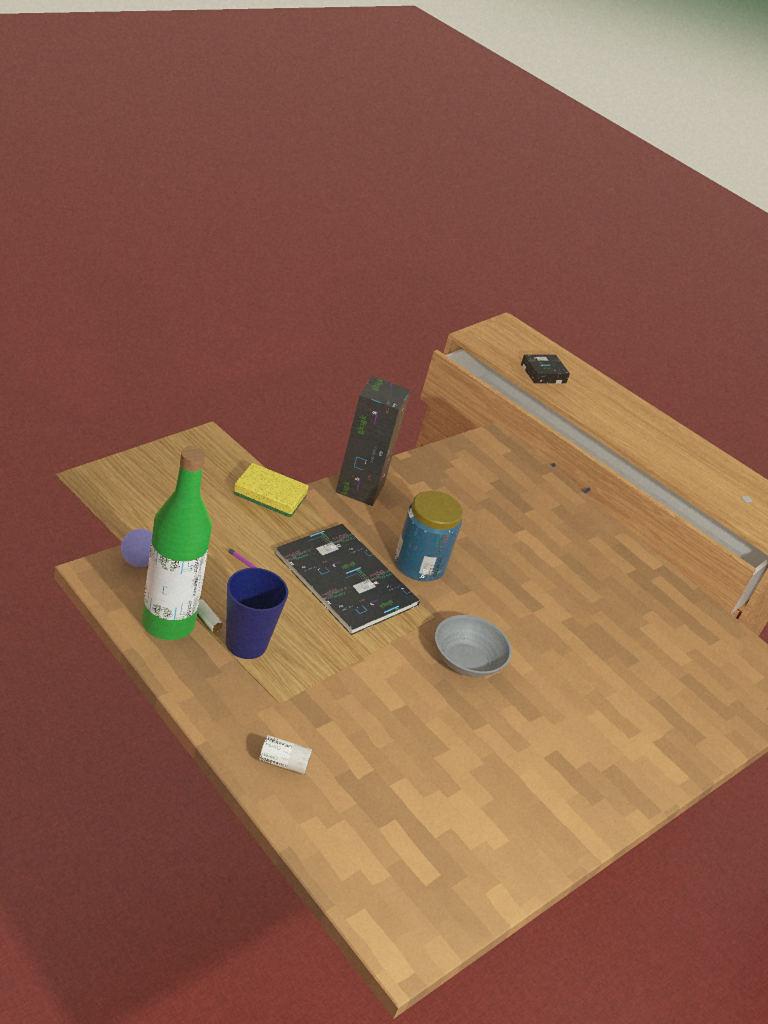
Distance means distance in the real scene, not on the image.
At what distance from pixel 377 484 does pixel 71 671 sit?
1.083 m

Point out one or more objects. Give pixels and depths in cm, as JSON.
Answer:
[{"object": "battery", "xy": [285, 754], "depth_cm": 149.1}, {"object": "book", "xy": [347, 578], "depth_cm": 179.4}]

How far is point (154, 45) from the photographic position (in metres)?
5.771

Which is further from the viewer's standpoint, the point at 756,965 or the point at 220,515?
the point at 756,965

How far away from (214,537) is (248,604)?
0.200 metres

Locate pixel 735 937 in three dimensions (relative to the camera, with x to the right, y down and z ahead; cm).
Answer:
(75.0, 90.8, 249.9)

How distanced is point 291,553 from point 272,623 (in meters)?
0.229

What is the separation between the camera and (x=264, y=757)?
149.4 cm

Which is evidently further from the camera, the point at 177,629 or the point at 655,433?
the point at 655,433

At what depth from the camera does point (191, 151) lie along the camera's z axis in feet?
16.154

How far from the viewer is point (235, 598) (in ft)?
5.358

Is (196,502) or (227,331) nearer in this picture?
(196,502)

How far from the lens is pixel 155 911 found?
225.3cm

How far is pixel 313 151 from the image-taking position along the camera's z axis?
5.203 meters

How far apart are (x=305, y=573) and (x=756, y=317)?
364.7 cm

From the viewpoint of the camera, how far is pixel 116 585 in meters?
1.695

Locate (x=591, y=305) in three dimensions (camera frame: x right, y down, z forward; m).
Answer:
(0.822, -0.818, 4.642)

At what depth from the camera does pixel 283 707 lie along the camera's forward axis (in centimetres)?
158.8
